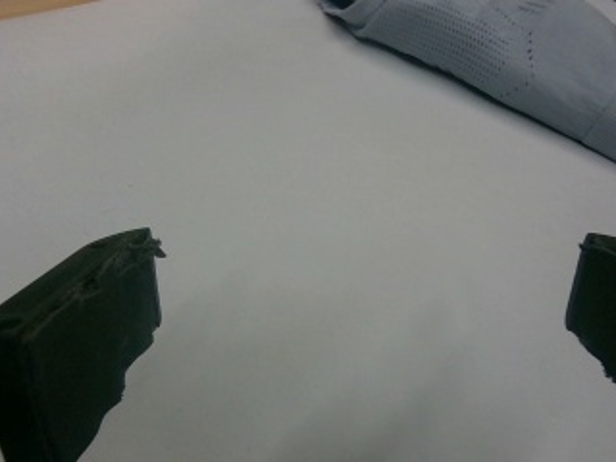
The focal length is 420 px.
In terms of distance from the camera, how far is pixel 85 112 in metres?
0.255

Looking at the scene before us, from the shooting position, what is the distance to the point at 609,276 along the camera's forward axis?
0.245ft

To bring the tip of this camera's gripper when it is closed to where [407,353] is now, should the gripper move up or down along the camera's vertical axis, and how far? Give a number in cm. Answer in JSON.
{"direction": "down", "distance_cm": 4.1}

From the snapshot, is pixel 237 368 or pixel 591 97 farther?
pixel 591 97

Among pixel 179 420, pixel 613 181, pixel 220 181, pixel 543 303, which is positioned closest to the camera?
pixel 179 420

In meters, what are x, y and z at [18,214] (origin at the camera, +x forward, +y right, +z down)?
(0.198, -0.135, -0.008)

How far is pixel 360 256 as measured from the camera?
0.195m

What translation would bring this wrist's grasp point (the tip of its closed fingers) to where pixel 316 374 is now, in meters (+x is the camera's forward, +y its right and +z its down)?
(0.043, -0.011, 0.046)

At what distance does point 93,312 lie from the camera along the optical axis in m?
0.069

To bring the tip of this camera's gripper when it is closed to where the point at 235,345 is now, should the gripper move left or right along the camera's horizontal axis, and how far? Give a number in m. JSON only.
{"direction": "left", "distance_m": 0.042}

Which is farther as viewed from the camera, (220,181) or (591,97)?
(591,97)

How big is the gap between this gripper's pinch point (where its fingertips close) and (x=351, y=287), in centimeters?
7.2

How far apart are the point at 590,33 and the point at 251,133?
227 millimetres

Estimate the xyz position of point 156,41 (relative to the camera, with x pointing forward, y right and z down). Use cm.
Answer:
(32.1, -11.5, -14.4)

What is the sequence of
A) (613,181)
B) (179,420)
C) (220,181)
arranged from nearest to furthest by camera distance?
(179,420), (220,181), (613,181)

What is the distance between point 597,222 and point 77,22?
391 mm

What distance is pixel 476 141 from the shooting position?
26.3cm

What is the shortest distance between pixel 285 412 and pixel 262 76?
23.2cm

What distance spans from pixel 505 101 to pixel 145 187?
24.4cm

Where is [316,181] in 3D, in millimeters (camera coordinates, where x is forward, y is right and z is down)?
(227, 5, -27)

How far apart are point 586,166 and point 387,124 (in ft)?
0.415

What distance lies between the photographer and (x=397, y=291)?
0.183 m

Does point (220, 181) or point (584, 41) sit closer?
point (220, 181)

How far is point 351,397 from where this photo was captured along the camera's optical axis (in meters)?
0.151

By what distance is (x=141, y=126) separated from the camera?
0.250 metres

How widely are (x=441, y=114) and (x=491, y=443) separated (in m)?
0.208

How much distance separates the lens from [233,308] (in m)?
0.173
